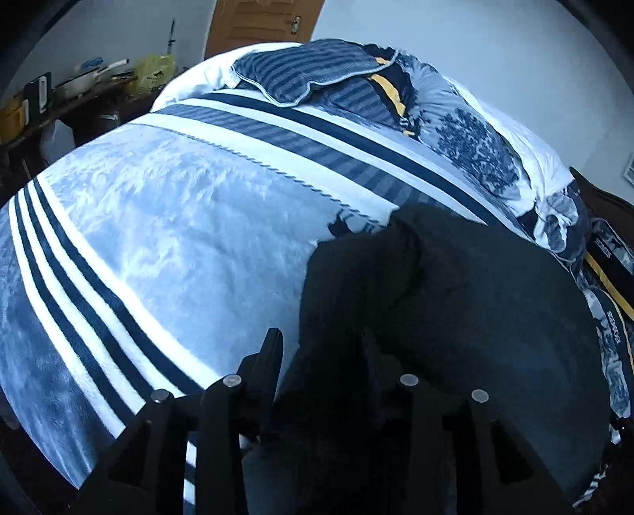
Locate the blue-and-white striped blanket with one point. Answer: <166, 238>
